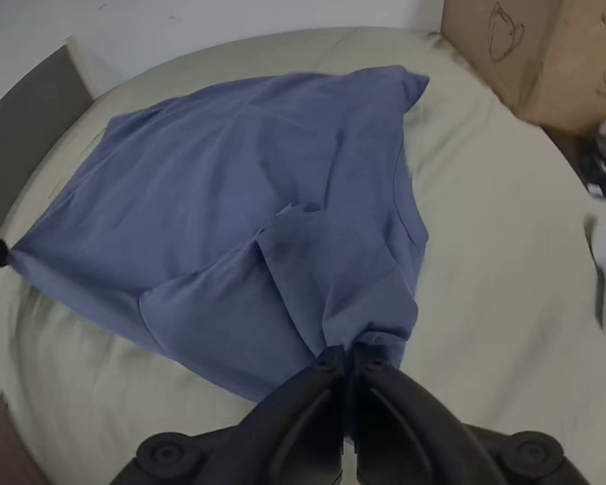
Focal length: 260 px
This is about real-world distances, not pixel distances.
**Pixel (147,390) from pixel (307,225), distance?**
7.4 inches

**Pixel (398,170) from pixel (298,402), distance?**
7.8 inches

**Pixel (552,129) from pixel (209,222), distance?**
20.2 inches

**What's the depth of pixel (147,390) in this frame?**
6.4 inches

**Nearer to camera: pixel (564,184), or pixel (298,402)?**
pixel (298,402)

